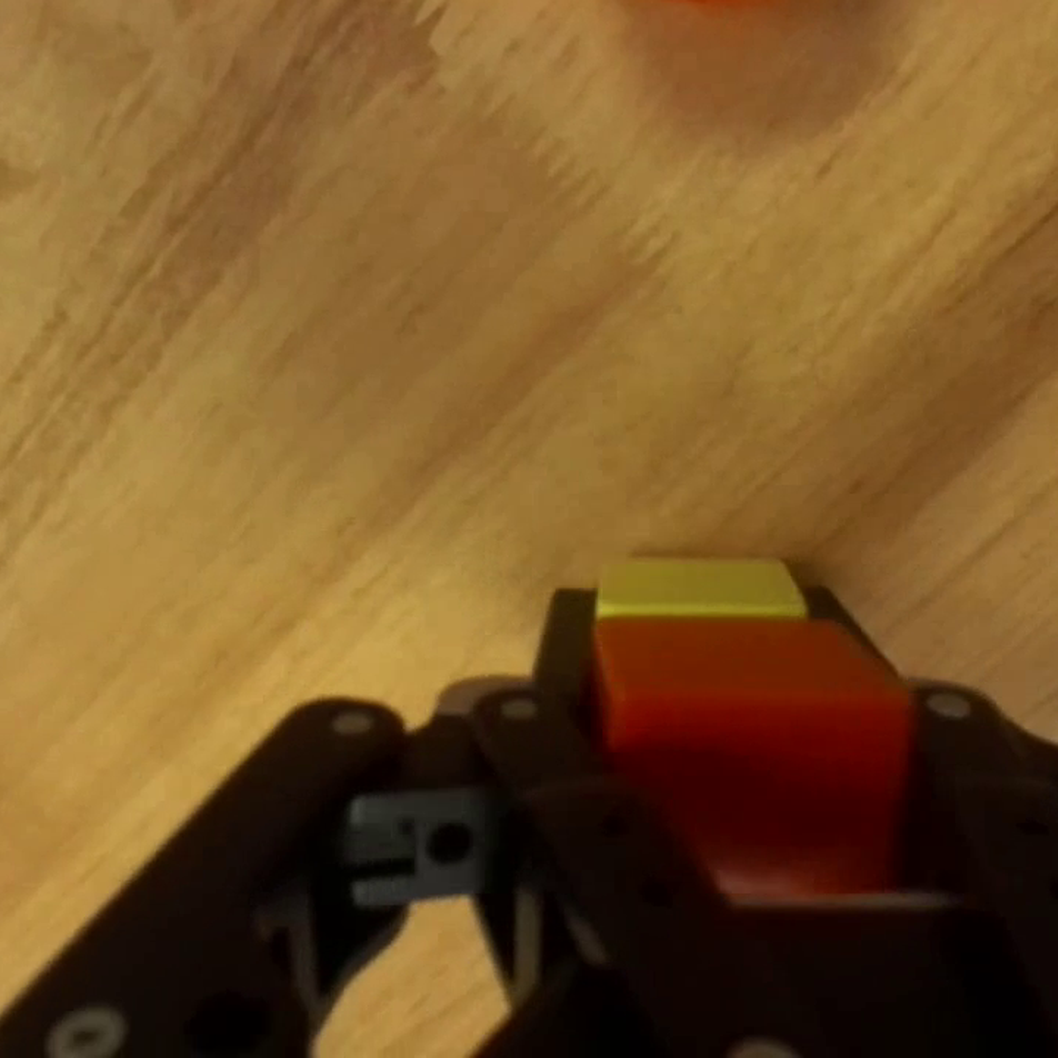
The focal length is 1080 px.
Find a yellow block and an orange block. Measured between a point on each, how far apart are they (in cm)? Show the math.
Yellow block: pixel (700, 588), depth: about 15.8 cm
Orange block: pixel (754, 750), depth: about 12.3 cm
Offset in the image plane: about 1.7 cm
Depth offset = 15.8 - 12.3 = 3.5 cm
Distance = sqrt(offset in the image plane^2 + depth offset^2) = sqrt(1.7^2 + 3.5^2) = 3.9 cm
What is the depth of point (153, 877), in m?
0.096
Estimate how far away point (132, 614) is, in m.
0.186
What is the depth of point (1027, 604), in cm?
16.6
